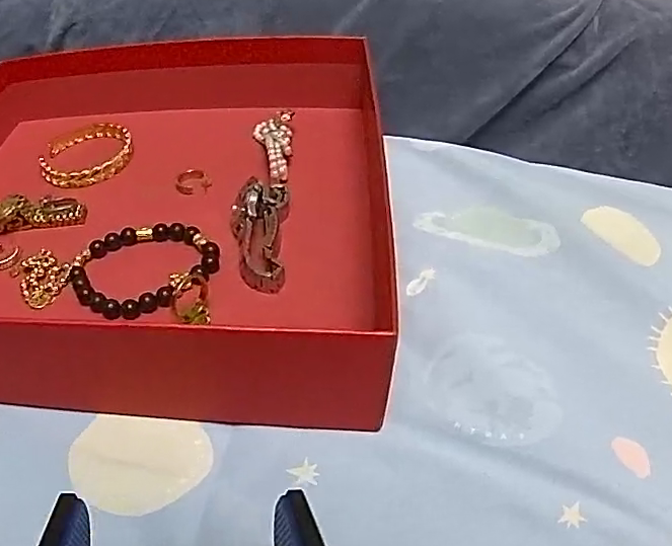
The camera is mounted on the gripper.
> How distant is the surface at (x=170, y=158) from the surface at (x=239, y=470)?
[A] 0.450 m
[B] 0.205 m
B
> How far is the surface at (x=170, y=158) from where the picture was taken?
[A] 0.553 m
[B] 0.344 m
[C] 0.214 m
B
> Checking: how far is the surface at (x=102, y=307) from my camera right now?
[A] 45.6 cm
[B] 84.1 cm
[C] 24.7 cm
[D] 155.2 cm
C
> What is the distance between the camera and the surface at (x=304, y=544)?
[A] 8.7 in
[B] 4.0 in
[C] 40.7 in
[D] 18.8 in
B
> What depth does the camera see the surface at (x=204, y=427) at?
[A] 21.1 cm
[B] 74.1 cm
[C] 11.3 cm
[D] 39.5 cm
A
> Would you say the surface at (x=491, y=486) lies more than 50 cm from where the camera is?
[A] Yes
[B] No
B
